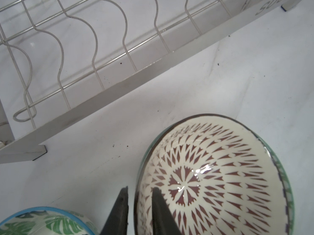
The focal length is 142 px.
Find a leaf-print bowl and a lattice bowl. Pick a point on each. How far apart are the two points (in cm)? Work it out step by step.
Leaf-print bowl: pixel (38, 229), depth ≈ 14.5 cm
Lattice bowl: pixel (213, 182), depth ≈ 13.1 cm
Offset in the image plane ≈ 18.0 cm
Depth offset = 14.5 - 13.1 = 1.4 cm
Straight-line distance = sqrt(offset in the image plane^2 + depth offset^2) = sqrt(18.0^2 + 1.4^2) = 18.1 cm
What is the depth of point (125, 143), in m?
0.173
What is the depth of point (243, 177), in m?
0.118
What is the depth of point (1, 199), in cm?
17.0
